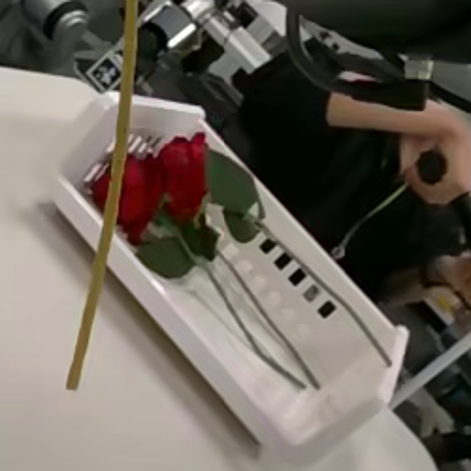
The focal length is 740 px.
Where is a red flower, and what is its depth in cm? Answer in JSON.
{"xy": [183, 164], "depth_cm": 74.4}
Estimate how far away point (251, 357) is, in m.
0.762
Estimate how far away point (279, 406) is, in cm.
72.8
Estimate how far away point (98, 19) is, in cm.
222.2
